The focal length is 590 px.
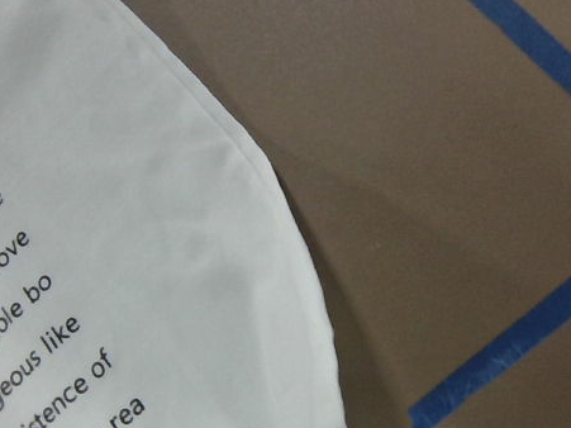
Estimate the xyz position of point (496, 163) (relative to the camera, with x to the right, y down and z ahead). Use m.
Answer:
(0.073, -0.017, 0.201)

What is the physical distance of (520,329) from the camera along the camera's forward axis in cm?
19.3

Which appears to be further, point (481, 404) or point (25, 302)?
point (25, 302)

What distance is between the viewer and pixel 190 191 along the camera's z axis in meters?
0.23

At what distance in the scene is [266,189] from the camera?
0.719 ft

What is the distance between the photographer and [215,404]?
0.696 feet

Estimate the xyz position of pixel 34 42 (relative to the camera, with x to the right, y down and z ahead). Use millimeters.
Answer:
(-105, -72, 253)

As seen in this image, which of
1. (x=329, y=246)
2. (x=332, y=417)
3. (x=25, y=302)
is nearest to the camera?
(x=332, y=417)

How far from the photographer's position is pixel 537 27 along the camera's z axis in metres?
0.20

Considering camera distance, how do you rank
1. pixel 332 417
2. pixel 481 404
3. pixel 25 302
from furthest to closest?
pixel 25 302
pixel 481 404
pixel 332 417

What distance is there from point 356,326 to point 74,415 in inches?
4.55

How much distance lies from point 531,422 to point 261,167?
0.425 feet

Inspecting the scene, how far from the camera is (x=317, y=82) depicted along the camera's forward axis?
224mm

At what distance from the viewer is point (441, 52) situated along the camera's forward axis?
0.21 meters

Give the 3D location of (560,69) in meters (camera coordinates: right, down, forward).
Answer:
(0.092, -0.049, 0.197)

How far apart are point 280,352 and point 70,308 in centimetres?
8.9

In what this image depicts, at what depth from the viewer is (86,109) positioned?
24.4 centimetres

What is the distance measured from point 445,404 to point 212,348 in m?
0.09

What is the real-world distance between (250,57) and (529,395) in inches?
6.30

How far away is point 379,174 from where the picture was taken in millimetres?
213

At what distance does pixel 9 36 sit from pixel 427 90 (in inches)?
6.95

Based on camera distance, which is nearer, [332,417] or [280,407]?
[332,417]
